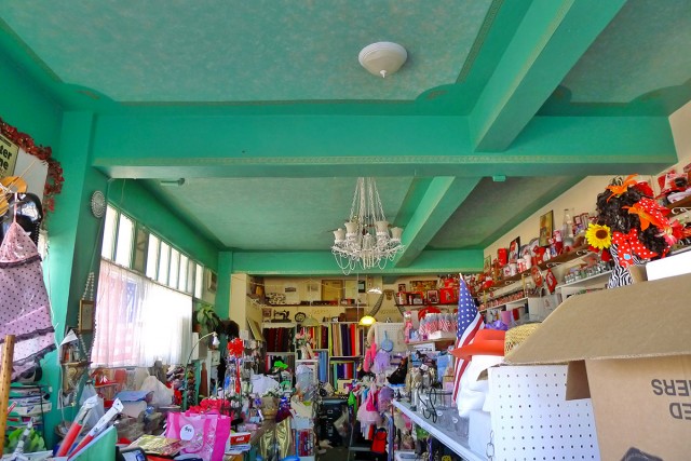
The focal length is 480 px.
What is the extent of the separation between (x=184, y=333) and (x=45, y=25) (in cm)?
476

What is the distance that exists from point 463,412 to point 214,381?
619 cm

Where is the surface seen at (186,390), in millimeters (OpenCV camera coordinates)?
(-1978, 1984, 5961)

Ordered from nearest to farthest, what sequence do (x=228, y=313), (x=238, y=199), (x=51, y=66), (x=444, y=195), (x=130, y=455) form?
(x=130, y=455) < (x=51, y=66) < (x=444, y=195) < (x=238, y=199) < (x=228, y=313)

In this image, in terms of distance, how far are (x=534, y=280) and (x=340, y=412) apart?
4155mm

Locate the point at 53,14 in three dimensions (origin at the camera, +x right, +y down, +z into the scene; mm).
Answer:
(-1709, -1263, 2809)

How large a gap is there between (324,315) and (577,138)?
7.49m

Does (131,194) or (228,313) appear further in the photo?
(228,313)

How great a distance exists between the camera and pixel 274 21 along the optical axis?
288 centimetres

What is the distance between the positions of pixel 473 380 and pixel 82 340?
10.3ft

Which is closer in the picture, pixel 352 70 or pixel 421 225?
pixel 352 70

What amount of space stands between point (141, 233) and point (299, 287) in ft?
18.2

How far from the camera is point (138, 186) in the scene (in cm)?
534

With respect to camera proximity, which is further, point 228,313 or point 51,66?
point 228,313

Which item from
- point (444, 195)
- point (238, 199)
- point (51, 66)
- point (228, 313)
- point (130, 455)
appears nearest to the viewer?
point (130, 455)

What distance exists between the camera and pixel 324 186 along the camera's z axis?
5.67 m

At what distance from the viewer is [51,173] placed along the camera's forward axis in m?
3.63

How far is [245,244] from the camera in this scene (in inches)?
336

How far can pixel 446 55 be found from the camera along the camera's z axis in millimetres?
3213

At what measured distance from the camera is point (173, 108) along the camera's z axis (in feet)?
12.6

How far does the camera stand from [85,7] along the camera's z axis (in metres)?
2.75

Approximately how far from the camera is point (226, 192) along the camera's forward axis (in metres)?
5.82

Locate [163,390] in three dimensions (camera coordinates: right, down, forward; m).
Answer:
(-1.86, 1.64, 4.91)
